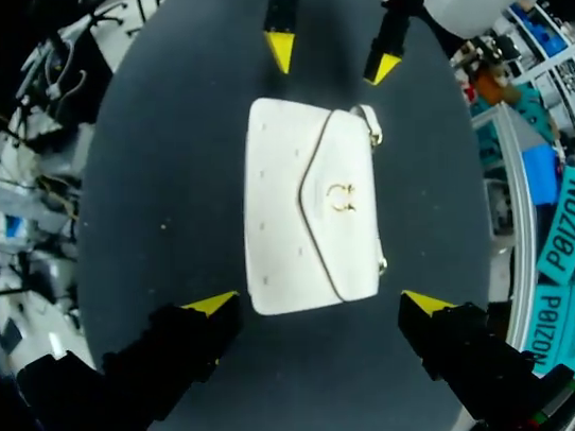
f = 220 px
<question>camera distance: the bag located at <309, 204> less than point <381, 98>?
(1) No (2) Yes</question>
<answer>2</answer>
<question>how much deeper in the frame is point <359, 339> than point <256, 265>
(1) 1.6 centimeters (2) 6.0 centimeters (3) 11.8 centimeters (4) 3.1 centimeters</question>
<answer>2</answer>
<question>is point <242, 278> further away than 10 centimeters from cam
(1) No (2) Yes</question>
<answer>2</answer>
